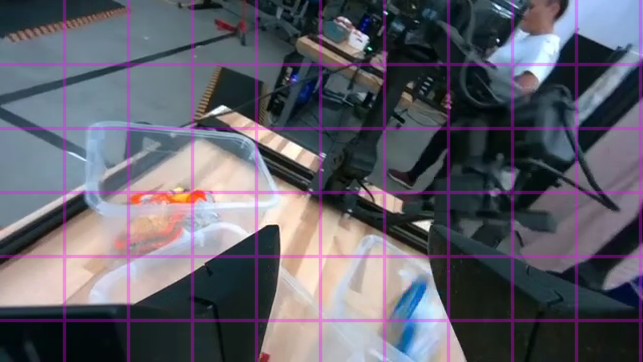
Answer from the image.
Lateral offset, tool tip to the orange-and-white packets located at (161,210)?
21.9 centimetres left
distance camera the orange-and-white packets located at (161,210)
approximately 41.3 centimetres
